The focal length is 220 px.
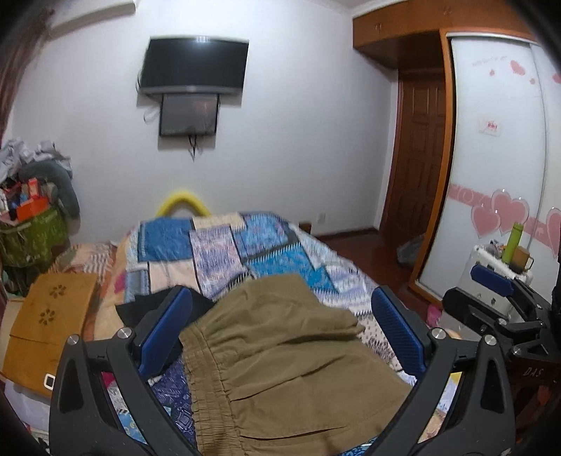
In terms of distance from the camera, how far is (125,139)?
3.611 feet

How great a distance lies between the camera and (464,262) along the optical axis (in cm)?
100.7

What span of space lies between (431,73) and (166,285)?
2731mm

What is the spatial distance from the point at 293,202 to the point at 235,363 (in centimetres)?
167.0

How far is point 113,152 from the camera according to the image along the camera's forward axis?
1085 millimetres

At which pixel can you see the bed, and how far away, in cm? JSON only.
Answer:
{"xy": [224, 246], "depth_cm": 79.2}

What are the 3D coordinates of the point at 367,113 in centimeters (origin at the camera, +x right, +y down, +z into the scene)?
(88.4, -116.5, 188.5)

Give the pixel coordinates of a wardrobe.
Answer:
(498, 168)

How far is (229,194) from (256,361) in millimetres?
1439

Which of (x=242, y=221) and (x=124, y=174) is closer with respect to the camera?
(x=242, y=221)

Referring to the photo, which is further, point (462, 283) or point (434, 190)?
point (434, 190)

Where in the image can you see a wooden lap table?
[49, 326]

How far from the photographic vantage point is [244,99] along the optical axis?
4.484 ft

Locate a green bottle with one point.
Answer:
(512, 242)

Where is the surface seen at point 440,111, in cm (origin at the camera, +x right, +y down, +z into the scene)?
(155.9, -112.7, 145.7)

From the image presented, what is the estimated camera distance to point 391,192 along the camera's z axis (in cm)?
220.9

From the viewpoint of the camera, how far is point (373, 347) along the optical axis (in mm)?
418

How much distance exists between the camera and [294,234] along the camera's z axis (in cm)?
83.4

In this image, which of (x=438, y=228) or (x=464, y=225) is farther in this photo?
(x=438, y=228)

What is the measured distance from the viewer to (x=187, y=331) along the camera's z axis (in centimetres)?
37.4

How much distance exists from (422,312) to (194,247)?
4.804ft
